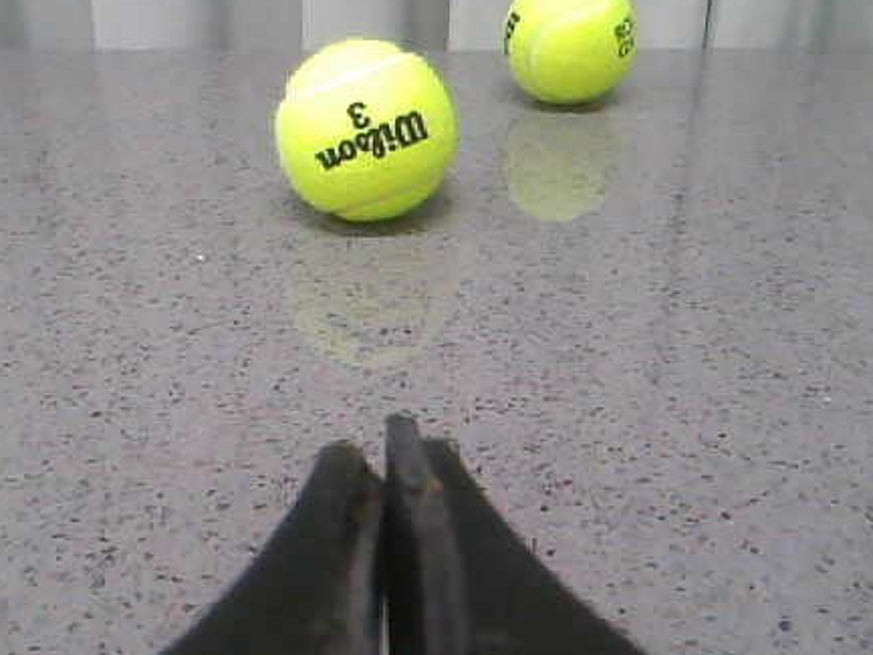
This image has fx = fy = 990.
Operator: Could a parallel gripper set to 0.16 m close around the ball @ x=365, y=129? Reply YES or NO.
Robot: YES.
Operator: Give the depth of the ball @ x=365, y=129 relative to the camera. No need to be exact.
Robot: Approx. 35 cm.
